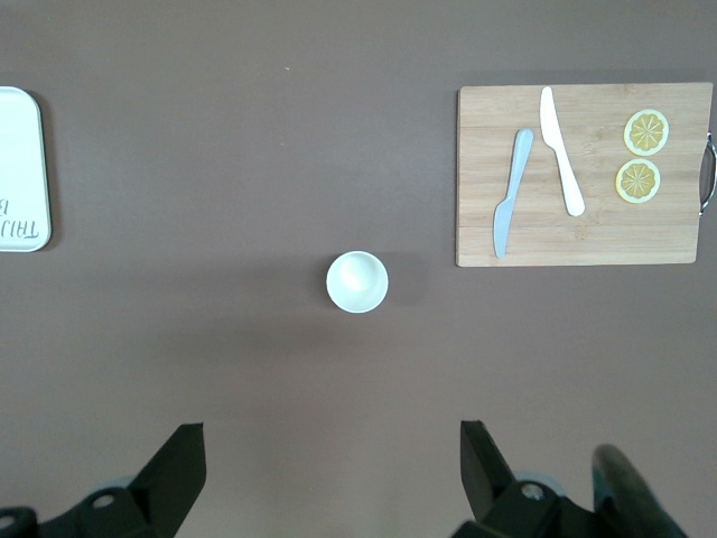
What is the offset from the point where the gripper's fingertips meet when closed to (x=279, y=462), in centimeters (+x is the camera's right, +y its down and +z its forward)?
(-11.3, 23.2, 49.3)

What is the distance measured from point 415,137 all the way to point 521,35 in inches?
7.60

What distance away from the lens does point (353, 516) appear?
0.670 m

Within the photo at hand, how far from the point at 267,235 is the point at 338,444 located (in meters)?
0.329

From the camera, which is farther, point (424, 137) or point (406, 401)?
point (406, 401)

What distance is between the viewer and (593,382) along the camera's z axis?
2.098ft

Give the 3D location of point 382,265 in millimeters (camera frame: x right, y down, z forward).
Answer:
(28, -7, 569)

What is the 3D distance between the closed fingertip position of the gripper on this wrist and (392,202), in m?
0.470

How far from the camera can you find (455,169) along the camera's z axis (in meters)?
0.597

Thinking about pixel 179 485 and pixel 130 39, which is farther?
pixel 130 39

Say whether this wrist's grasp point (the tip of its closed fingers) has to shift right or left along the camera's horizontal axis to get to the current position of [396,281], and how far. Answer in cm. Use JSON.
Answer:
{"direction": "right", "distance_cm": 6.1}

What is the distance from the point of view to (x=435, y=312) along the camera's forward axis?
24.62 inches

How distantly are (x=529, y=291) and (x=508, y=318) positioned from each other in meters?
0.049

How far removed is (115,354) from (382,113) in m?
0.518

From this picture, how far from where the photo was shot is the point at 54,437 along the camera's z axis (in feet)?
2.137

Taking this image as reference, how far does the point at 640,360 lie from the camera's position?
0.635 metres

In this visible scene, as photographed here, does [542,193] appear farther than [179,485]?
Yes

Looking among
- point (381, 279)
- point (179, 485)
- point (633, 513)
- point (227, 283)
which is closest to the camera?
point (633, 513)

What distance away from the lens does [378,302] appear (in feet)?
1.774

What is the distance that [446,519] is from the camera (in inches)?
26.44

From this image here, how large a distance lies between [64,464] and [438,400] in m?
0.579

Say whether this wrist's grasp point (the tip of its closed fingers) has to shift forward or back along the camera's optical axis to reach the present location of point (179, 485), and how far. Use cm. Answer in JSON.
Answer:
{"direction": "back", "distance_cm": 3.5}

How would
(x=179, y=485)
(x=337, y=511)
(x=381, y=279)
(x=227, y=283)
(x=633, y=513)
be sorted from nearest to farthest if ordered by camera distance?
(x=633, y=513) → (x=179, y=485) → (x=381, y=279) → (x=227, y=283) → (x=337, y=511)

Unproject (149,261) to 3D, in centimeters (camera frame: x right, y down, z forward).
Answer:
(-30.1, -1.3, 61.5)

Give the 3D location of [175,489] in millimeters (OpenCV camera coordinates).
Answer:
(-54, 64, 126)

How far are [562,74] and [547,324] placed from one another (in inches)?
13.61

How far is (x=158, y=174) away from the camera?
1.961 ft
